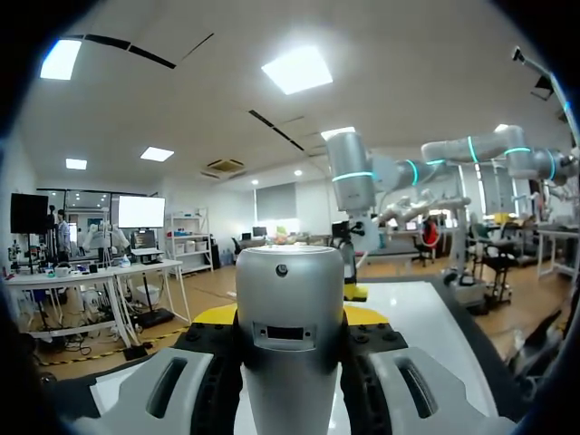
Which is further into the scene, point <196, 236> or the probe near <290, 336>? Point <196, 236> is the farther one.
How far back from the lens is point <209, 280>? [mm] Depth: 3701 mm.
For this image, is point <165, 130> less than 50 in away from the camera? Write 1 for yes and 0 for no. 0
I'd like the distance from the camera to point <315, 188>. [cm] Maybe 527.8 cm.
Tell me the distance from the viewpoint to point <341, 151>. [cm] Around 40.9 cm.
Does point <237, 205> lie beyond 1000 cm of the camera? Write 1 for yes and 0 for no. 0
